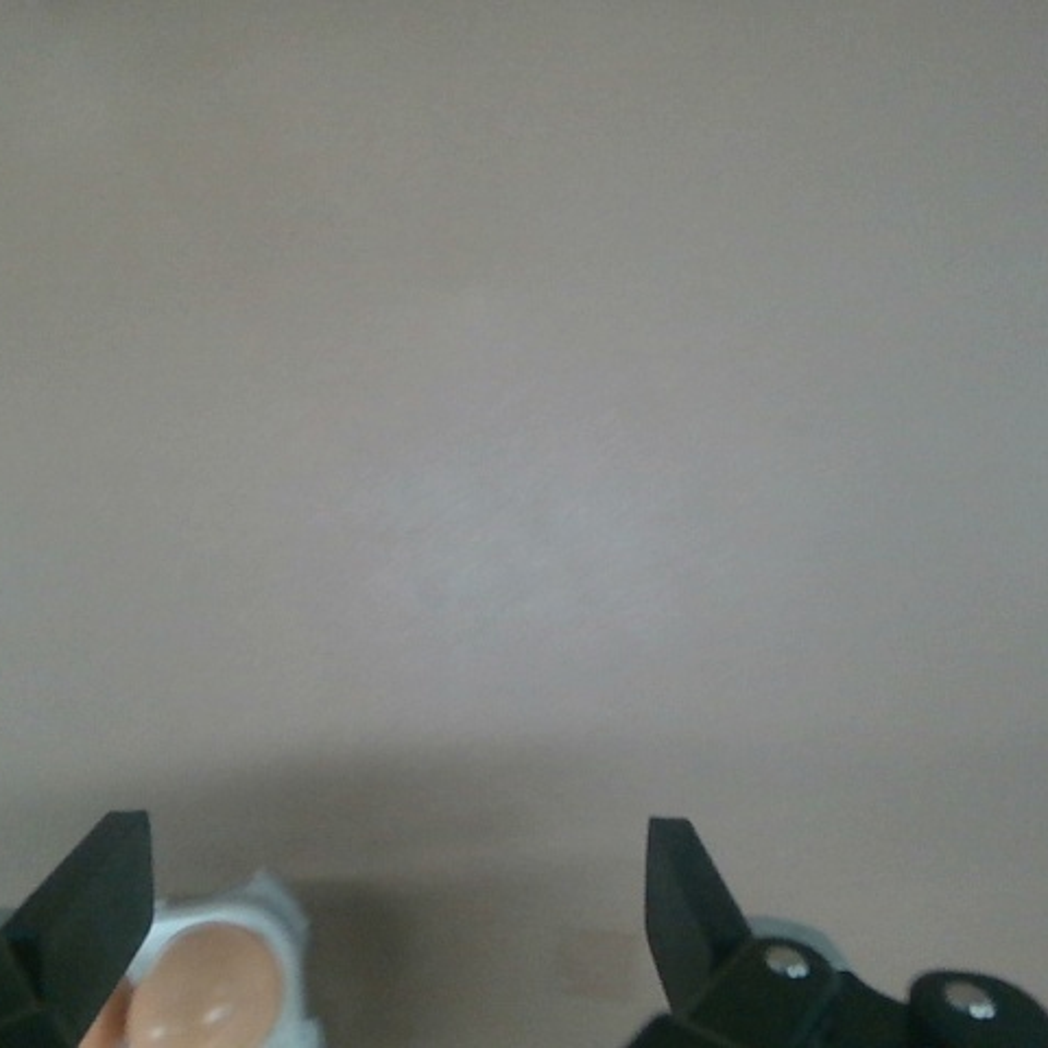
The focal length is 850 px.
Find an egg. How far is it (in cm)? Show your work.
Position in the image: (210, 992)
Edges: (138, 985), (282, 985)
Apparent size = 282 - 138 = 144 px
Real size ≈ 4.3 cm
Depth = focal length * real size / apparent size = 850 * 4.3 / 144 = 25.4 cm
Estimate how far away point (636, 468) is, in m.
0.33
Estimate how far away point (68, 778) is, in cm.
30.5
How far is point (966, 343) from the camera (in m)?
0.34
